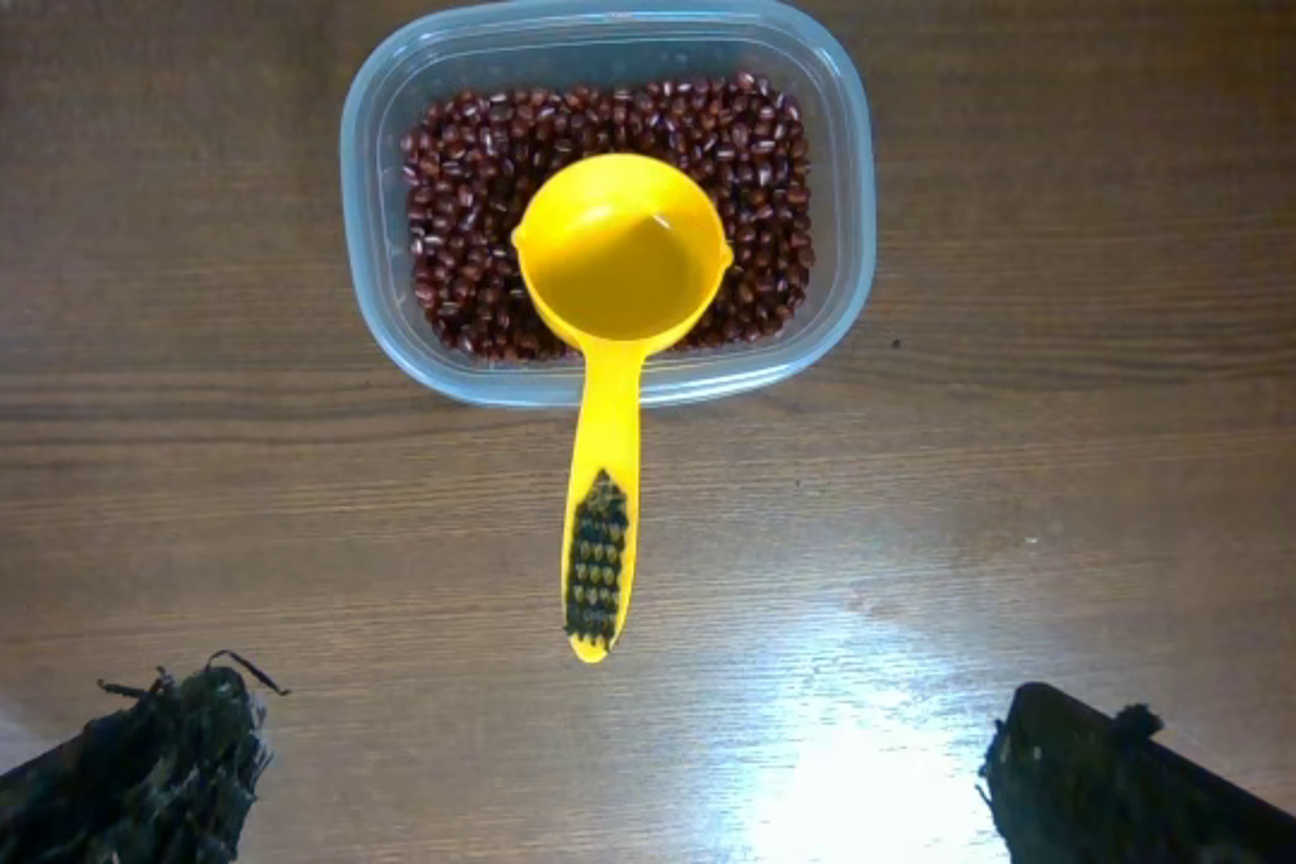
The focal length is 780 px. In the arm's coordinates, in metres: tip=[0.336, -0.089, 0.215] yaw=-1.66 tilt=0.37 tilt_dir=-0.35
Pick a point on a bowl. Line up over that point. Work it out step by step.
Bowl: at (526, 44)
Going straight down, the gripper lands at: (593, 535)
Offset right in the picture ≈ -0.020 m
Offset up in the picture ≈ 0.141 m
Picture right, in the arm's axes = (cos(yaw), sin(yaw)) = (cos(-1.66), sin(-1.66)) = (-0.089, -0.996)
Picture up, in the arm's axes = (-sin(yaw), cos(yaw)) = (0.996, -0.089)
Move = offset right * picture right + offset up * picture up = -0.020 * (-0.089, -0.996) + 0.141 * (0.996, -0.089) = (0.142, 0.007) m
New position = tip + move = (0.336, -0.089) + (0.142, 0.007) = (0.478, -0.082) m
Length of the move = sqrt(0.142^2 + 0.007^2) = 0.142 m
Already lined up (within 0.02 m)? 0.142 >= 0.02, so no
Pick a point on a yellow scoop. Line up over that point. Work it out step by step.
Yellow scoop: at (622, 236)
Going straight down, the gripper lands at: (593, 535)
Offset right in the picture ≈ 0.010 m
Offset up in the picture ≈ 0.085 m
Picture right, in the arm's axes = (cos(yaw), sin(yaw)) = (cos(-1.66), sin(-1.66)) = (-0.089, -0.996)
Picture up, in the arm's axes = (-sin(yaw), cos(yaw)) = (0.996, -0.089)
Move = offset right * picture right + offset up * picture up = 0.010 * (-0.089, -0.996) + 0.085 * (0.996, -0.089) = (0.084, -0.018) m
New position = tip + move = (0.336, -0.089) + (0.084, -0.018) = (0.420, -0.107) m
Length of the move = sqrt(0.084^2 + (-0.018)^2) = 0.086 m
Already lined up (within 0.02 m)? 0.086 >= 0.02, so no
